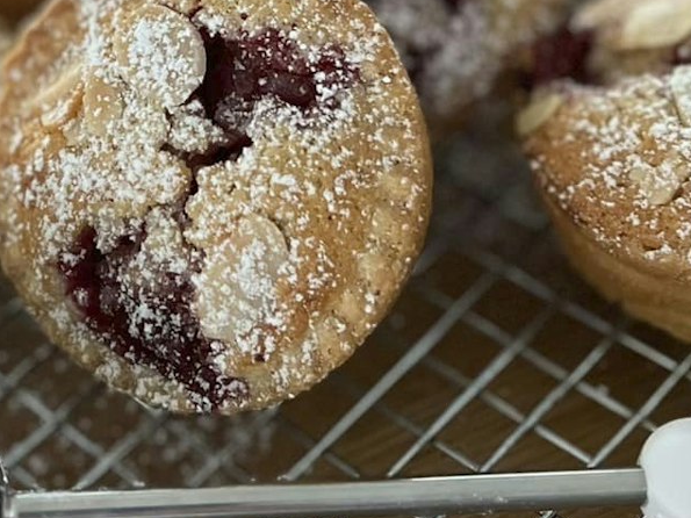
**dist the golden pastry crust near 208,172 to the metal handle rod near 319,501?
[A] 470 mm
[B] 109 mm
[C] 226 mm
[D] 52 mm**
[D] 52 mm

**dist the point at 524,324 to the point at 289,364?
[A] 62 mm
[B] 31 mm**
[A] 62 mm

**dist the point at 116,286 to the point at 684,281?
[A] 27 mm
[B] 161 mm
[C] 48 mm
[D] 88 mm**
[D] 88 mm

